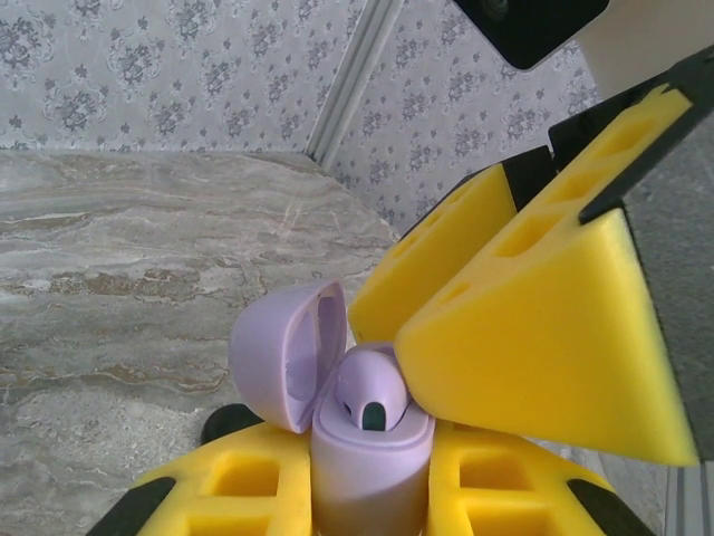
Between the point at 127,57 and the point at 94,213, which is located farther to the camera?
the point at 127,57

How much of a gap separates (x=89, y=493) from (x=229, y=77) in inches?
21.64

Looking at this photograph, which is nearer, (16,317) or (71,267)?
(16,317)

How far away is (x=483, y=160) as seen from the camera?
2.267ft

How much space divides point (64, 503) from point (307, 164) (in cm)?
61.3

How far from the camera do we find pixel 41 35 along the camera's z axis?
1.421 feet

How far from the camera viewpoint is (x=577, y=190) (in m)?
0.069

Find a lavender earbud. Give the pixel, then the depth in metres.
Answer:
(372, 390), 0.068 metres

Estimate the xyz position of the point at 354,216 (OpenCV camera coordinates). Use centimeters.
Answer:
(-1.3, -8.2, 68.7)

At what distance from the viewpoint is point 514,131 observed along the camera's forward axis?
0.655 metres

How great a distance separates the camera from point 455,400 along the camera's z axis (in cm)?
6.8

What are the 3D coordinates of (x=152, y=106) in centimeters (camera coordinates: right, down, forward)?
(-27.3, -21.0, 56.3)

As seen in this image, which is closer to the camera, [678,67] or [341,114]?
[678,67]

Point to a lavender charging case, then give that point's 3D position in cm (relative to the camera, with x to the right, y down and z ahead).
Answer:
[368,458], at (0.1, 2.7, 6.3)

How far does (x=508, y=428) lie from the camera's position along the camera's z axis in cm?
6.5

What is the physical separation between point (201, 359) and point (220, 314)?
0.188 feet

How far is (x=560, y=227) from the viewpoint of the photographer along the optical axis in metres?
0.061

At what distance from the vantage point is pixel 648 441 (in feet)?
0.181

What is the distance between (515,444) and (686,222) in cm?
4.1
